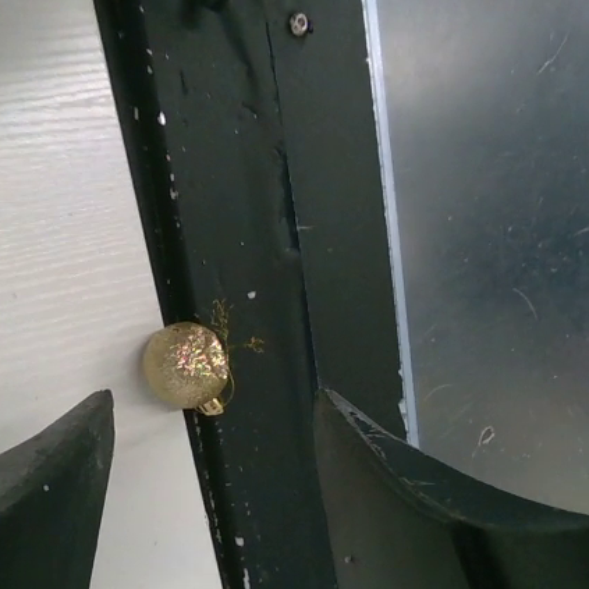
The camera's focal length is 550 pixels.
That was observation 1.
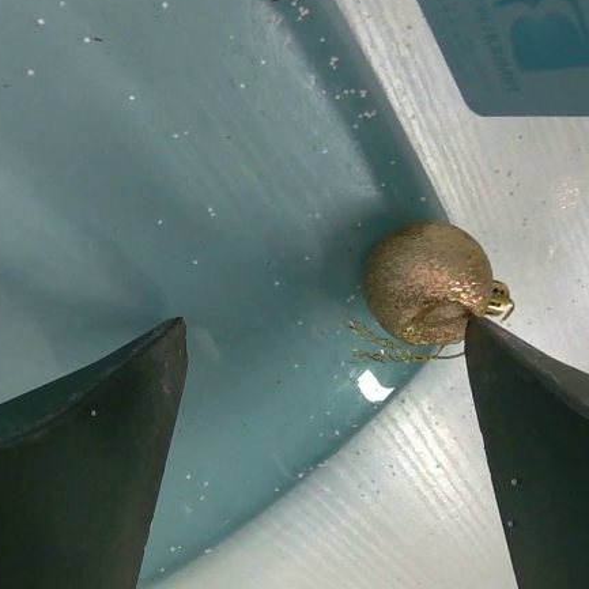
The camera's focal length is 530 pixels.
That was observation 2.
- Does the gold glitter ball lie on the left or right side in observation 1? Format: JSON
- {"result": "left"}
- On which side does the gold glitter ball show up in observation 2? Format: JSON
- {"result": "right"}
